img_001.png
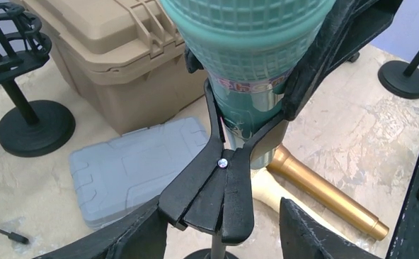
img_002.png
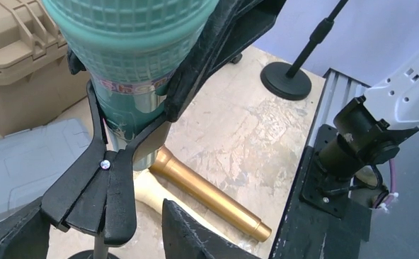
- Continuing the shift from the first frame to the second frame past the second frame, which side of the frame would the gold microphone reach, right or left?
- Left.
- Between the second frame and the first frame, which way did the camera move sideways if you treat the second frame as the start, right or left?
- Left.
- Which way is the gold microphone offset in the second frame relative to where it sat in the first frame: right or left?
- Left.
